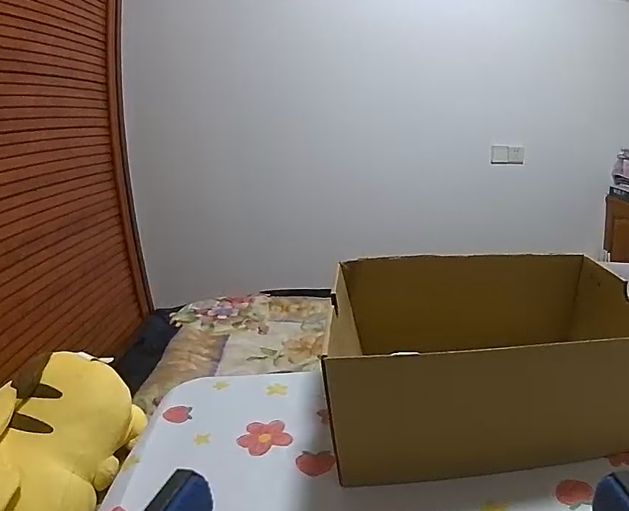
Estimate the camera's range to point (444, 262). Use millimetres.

513 mm

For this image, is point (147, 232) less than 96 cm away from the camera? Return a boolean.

false

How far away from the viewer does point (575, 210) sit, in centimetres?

213 cm

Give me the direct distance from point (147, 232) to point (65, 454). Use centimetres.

187 cm

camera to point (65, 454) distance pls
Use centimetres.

57 cm

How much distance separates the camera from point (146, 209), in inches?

90 in

